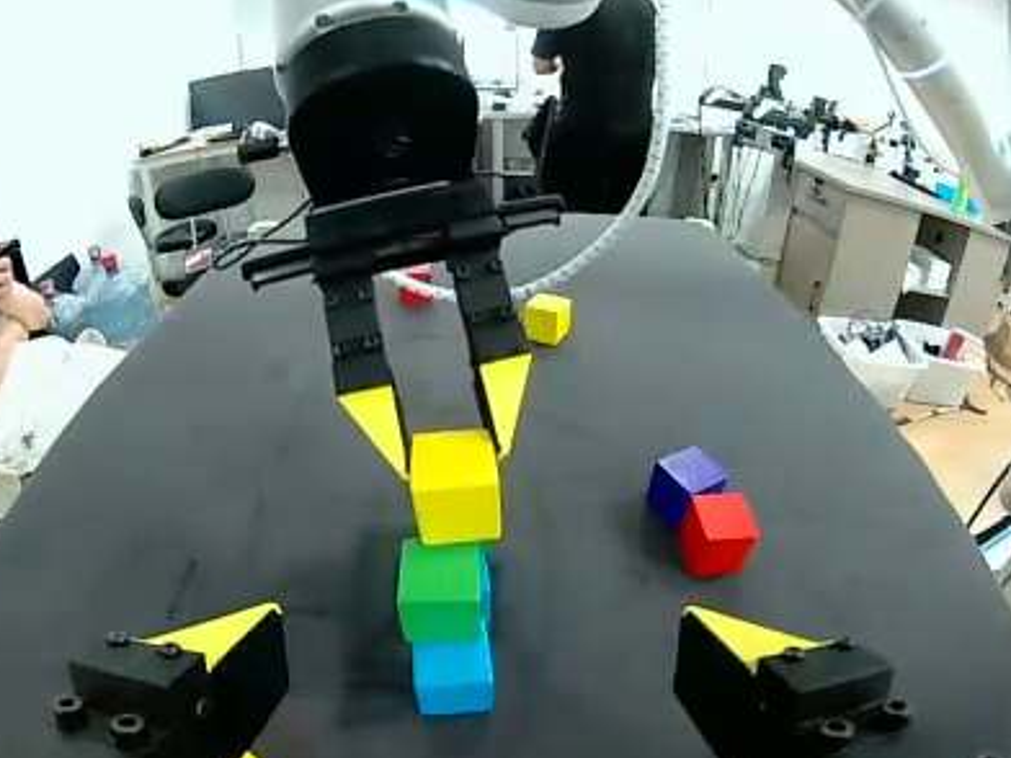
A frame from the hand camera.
**Splitting the image with a vertical line between the yellow cube at 450,467 and the small solid blue cube at 687,475, is the small solid blue cube at 687,475 in the right or left part?**
Right.

**If the robot exchanged the positions of the small solid blue cube at 687,475 and the small green cube at 439,583, would the small solid blue cube at 687,475 appear on the left or right of the small green cube at 439,583?**
Left.

**Suppose someone mistakenly exchanged the positions of the small green cube at 439,583 and the red cube at 720,527. Would the red cube at 720,527 end up on the right or left of the small green cube at 439,583 from this camera's view?**
Left.

**Would a block dropped immediately to the image-left of the yellow cube at 450,467 crowd the space between the yellow cube at 450,467 and the red cube at 720,527?**
No.

